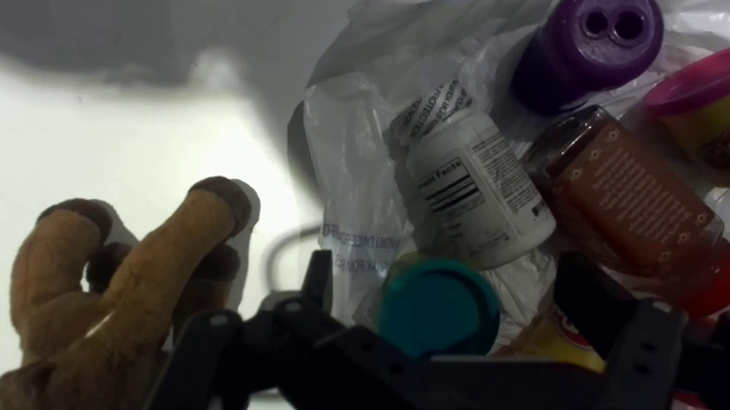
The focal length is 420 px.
Q: distance camera the pink-lidded tub at column 692, row 108
Measure in inches. Leave out the unit.
A: 7.6
Q: please estimate depth for the white bottle at column 484, row 194
Measure in inches. Leave out the unit.
A: 7.1
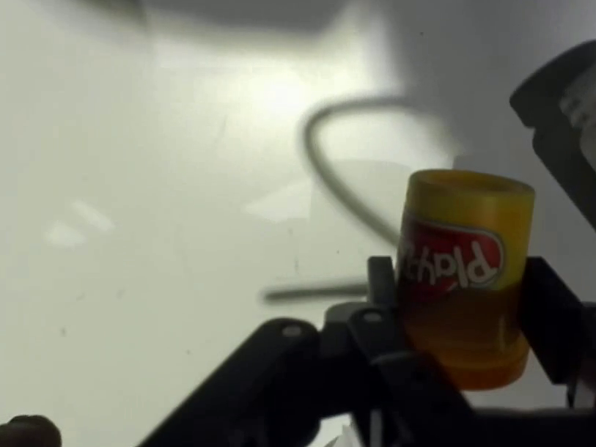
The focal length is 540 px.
Q: distance camera the spot at pixel column 356, row 135
Measure in inches. Leave out the unit.
A: 9.3
Q: please estimate depth for the yellow-orange Play-Doh can at column 468, row 316
Measure in inches. Leave out the unit.
A: 5.7
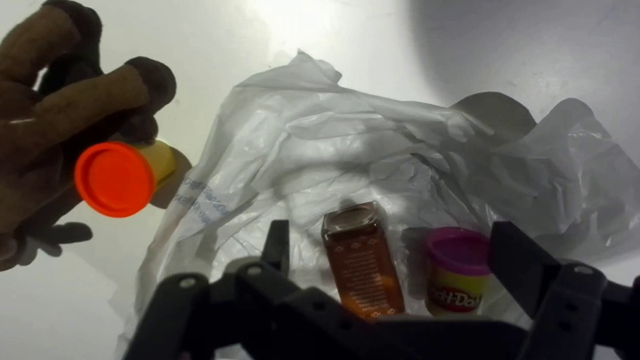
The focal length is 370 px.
Q: distance camera the purple-lidded pot at column 456, row 274
Measure in inches. Leave out the unit.
A: 9.8
Q: please estimate depth for the box at column 363, row 264
Measure in inches. Leave out the unit.
A: 10.1
